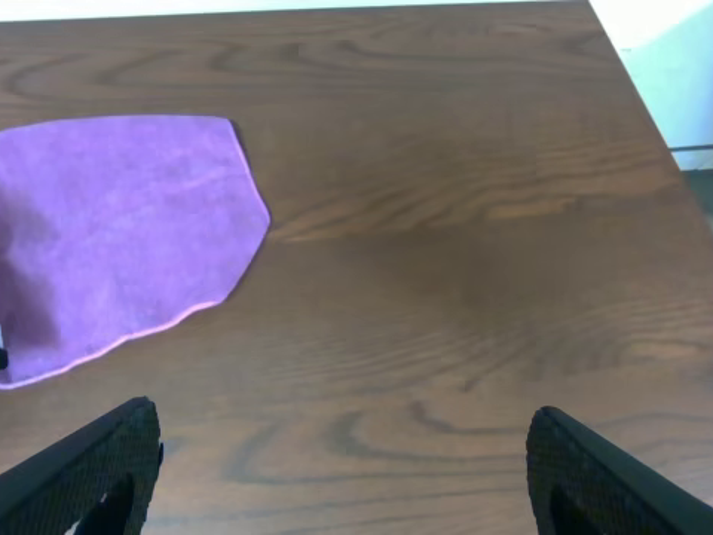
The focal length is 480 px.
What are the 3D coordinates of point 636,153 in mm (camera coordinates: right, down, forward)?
(347, -141, 604)

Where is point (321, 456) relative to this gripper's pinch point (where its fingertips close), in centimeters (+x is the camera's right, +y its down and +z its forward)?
(-2.8, 13.2, 32.8)

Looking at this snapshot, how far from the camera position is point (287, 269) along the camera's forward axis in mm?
491

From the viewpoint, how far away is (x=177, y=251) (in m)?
0.483

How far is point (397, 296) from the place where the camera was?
1.616 ft

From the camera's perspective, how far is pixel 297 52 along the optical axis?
61.2 centimetres

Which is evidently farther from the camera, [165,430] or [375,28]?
[375,28]

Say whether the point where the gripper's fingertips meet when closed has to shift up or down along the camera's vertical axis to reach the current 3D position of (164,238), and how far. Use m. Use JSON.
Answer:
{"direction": "up", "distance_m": 0.064}

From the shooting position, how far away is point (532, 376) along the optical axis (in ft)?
1.556

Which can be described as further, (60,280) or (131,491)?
(60,280)

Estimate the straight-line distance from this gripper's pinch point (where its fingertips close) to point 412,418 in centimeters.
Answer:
37.0

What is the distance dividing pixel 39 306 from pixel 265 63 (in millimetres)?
380

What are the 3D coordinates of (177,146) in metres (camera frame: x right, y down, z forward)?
(-0.201, -0.136, 0.534)

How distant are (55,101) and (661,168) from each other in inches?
28.68

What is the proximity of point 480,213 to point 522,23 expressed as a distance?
1.074 feet

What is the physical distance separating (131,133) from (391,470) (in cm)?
45.0

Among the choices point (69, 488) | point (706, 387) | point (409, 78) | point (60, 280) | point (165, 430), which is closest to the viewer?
point (69, 488)

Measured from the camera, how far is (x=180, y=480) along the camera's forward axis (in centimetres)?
40.3

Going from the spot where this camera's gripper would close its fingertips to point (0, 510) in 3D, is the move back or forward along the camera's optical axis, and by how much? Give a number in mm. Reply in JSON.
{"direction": "back", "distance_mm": 38}

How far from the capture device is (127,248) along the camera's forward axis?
47.8 cm

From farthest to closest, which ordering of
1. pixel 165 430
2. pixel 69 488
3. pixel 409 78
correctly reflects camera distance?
pixel 409 78, pixel 165 430, pixel 69 488

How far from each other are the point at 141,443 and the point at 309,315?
38.9 cm

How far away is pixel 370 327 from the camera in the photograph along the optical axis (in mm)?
476

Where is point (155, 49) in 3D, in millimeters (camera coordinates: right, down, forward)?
(-251, -272, 589)

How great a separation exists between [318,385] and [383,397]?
0.062 metres

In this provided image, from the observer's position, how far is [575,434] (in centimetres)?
7.9
